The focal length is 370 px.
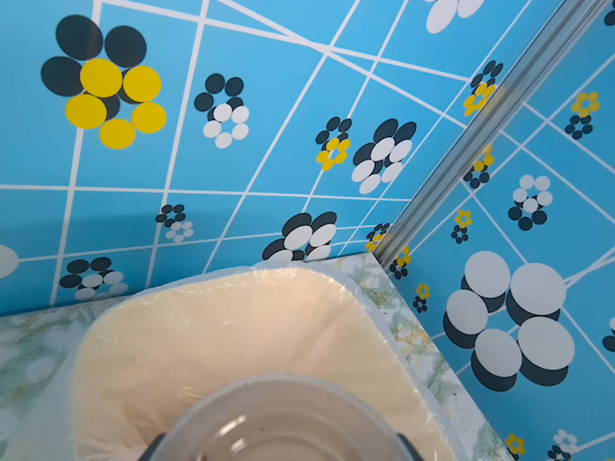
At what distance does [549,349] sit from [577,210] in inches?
8.17

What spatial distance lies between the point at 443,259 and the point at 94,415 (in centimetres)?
68.4

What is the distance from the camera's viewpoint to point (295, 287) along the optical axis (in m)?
0.292

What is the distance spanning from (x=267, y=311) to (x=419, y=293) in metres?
0.573

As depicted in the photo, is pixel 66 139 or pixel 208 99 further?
pixel 208 99

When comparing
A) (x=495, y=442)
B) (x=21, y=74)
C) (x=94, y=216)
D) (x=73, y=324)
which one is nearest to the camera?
(x=21, y=74)

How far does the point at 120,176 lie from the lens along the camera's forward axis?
0.388 m

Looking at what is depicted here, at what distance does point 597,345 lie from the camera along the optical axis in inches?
22.43

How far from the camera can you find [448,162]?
27.06 inches

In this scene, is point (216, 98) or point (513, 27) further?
point (513, 27)

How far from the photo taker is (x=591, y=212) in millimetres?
562

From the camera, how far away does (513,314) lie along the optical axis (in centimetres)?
65.5

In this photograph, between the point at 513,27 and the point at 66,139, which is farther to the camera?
the point at 513,27

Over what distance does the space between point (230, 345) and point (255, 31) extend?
270 millimetres

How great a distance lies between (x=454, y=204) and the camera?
718mm

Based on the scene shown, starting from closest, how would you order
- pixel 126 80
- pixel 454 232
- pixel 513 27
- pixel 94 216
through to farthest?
pixel 126 80, pixel 94 216, pixel 513 27, pixel 454 232

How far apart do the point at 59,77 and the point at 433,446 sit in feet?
1.265

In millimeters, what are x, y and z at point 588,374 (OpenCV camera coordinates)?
(409, 202, 581)

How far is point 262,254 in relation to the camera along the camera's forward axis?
2.097 ft

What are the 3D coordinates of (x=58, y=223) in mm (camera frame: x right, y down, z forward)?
(-278, -7, 387)

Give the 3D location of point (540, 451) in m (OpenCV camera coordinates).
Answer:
(0.381, 0.347, 0.642)

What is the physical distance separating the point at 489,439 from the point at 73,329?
64.5cm

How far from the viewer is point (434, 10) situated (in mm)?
445
